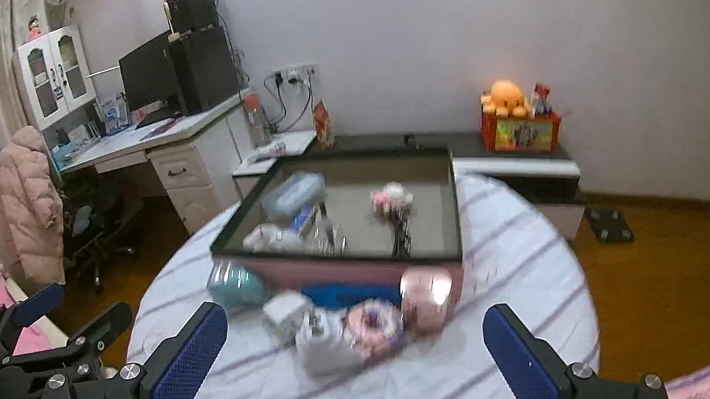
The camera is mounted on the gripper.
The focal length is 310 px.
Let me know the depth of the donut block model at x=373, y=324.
26.6 centimetres or so.
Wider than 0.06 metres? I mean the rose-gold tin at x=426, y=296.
no
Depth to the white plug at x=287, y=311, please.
Roughly 28.3 centimetres.
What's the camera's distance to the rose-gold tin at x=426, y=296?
About 24.6 centimetres.
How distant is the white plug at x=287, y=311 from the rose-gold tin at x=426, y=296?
They're about 13.1 centimetres apart.
